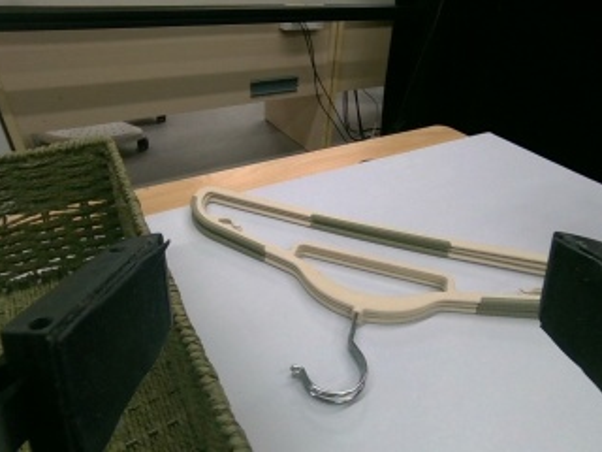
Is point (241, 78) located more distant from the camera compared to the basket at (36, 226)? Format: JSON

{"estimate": true}

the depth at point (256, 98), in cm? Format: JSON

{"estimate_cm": 161.6}

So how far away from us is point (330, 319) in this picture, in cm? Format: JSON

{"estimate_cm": 34.4}

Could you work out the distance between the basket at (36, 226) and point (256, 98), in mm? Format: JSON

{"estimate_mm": 1378}

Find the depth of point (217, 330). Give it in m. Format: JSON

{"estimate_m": 0.328}

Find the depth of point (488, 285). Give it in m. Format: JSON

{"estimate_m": 0.389}

